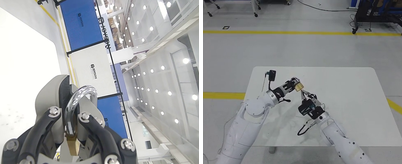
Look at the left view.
Query: How far away from the viewer does the spot at 153,83 sit in centimetres?
Result: 667
Query: Of the two, the spot at 194,66 and the spot at 157,58, which is closest to the camera?
Result: spot at 194,66
Query: Please compute the straight-line distance between the spot at 146,24 and the spot at 194,66. [centimetres]
Result: 281
Query: What's the spatial distance between the spot at 179,32 and the spot at 139,98 in centimetres?
Result: 395
Query: I need to know which of the spot at 139,98 and the spot at 146,24 is farther from the camera.
Result: spot at 139,98
Query: In this picture, how far from the camera is the spot at 179,32 in centimetres?
Result: 434
Query: How much distance separates the camera from the spot at 149,38 in centimetres?
Result: 609
Query: How far do you reckon the spot at 149,38 is from the spot at 153,83 in centimetres?
Result: 218
